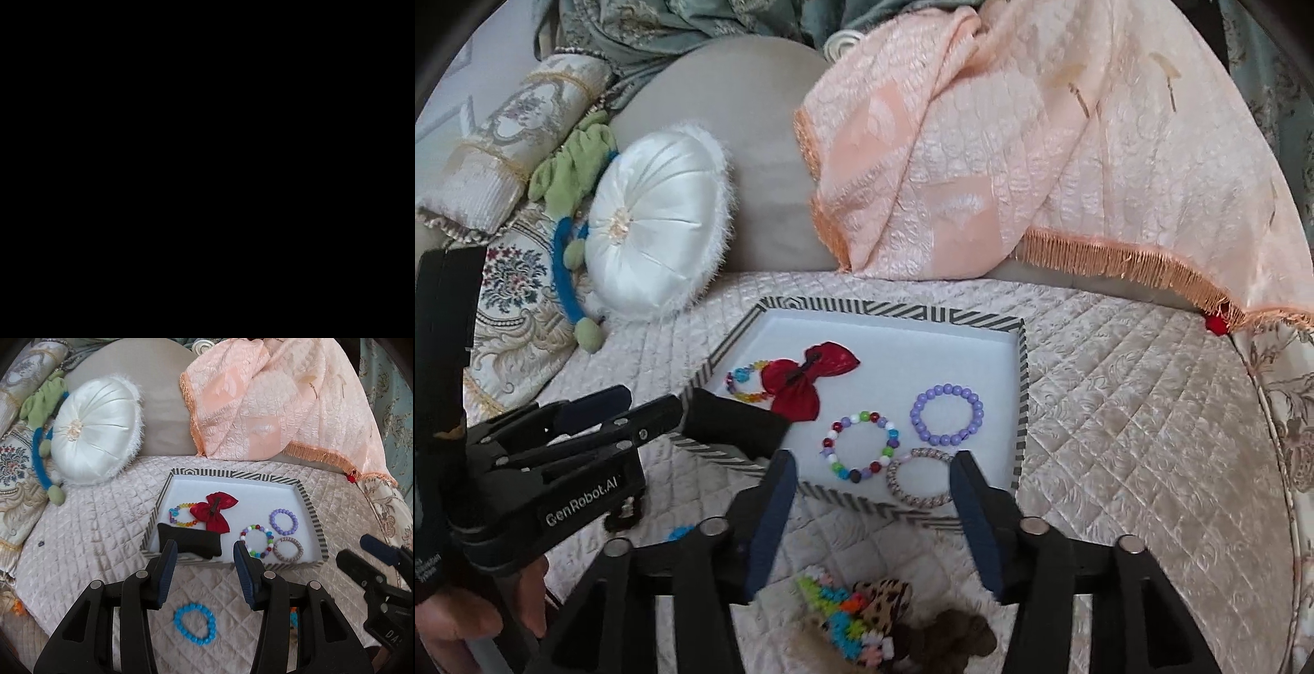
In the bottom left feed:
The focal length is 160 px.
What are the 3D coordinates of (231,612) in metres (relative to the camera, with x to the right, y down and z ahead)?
(0.040, 0.155, 0.196)

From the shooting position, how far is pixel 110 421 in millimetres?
335

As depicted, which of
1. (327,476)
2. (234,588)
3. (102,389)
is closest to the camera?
(234,588)

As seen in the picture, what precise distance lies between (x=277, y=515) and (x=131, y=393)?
0.534 m

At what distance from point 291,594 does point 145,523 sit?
1.003ft

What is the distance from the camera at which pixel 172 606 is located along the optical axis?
0.660 feet

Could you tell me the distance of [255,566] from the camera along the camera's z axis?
0.282 feet

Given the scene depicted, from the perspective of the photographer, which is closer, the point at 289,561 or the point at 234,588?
the point at 234,588

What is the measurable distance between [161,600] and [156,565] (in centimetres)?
2.4

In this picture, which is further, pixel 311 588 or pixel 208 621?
pixel 208 621

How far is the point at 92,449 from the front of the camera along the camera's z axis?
0.346 m

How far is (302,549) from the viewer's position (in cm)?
25.7

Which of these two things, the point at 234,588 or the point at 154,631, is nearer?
the point at 154,631

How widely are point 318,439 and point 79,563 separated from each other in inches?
28.56

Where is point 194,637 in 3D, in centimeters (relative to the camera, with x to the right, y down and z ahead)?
(-1.4, 17.6, 16.4)

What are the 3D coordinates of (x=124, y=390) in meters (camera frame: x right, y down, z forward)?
(-0.241, -0.352, 0.337)

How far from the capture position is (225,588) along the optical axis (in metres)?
0.224

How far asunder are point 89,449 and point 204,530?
0.395 meters

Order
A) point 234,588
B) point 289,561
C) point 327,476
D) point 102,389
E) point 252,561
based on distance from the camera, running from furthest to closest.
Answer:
point 327,476 → point 102,389 → point 289,561 → point 234,588 → point 252,561

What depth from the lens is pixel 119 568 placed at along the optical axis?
0.243 meters

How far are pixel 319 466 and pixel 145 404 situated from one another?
65.3 cm

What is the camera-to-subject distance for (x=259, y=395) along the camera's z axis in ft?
1.207

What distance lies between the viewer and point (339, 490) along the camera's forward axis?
0.390m
